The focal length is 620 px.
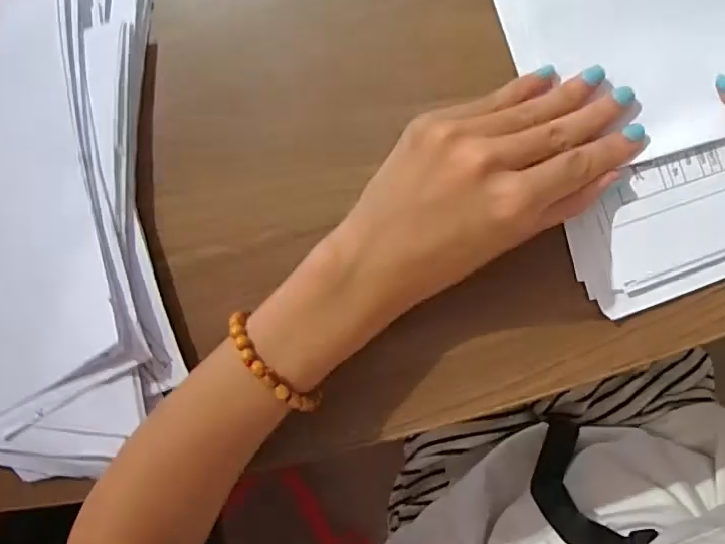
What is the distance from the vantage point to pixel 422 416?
287mm

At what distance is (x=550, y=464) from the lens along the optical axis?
0.424m

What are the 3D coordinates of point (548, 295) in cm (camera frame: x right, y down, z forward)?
(8.2, 1.1, 26.7)

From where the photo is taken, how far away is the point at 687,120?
24.3 cm

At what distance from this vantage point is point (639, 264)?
0.254 m

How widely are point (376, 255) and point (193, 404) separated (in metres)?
0.103

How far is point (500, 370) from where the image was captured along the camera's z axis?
274 millimetres

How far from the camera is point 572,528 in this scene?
358 millimetres

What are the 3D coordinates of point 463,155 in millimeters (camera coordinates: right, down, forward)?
(36, -42, 218)

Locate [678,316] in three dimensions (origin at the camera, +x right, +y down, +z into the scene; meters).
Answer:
(0.141, 0.022, 0.254)

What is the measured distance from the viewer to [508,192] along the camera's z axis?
0.216m

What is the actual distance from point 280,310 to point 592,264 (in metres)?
0.136

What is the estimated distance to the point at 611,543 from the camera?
0.344m

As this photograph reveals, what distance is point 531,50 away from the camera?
10.39 inches
